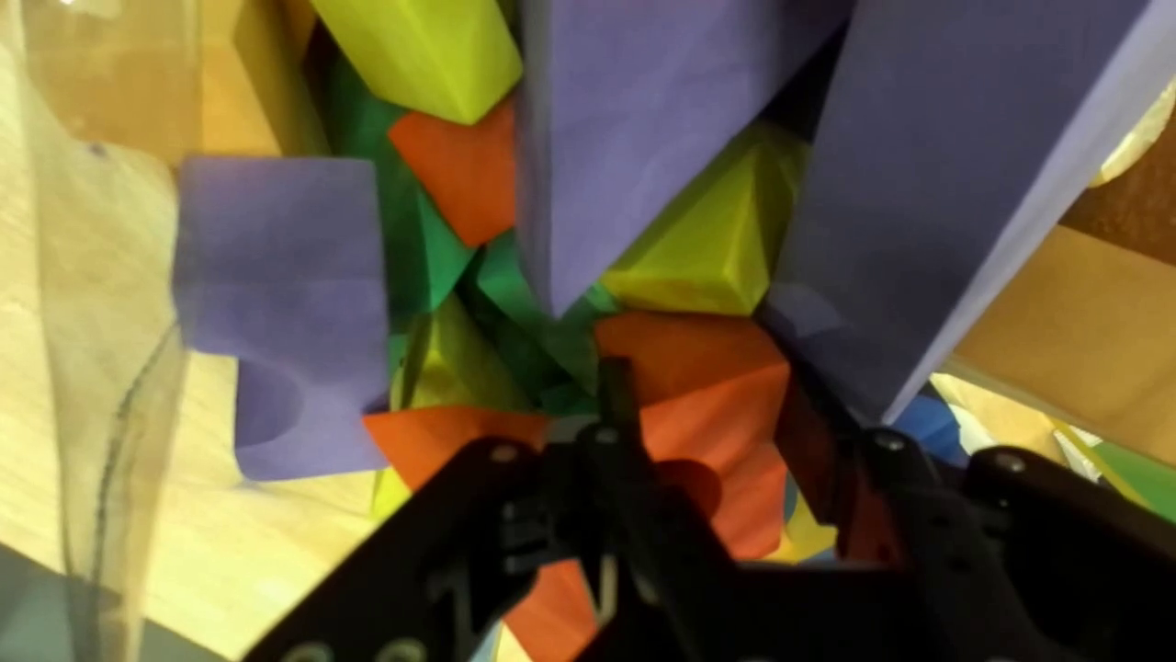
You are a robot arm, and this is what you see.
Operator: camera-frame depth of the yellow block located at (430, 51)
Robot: approx. 5.1 inches
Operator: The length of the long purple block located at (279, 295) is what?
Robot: approx. 2.8 inches
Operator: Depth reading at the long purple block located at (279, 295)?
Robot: approx. 5.2 inches
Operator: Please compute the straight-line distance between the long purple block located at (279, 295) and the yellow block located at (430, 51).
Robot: approx. 2.2 inches
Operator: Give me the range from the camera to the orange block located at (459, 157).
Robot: approx. 6.3 inches
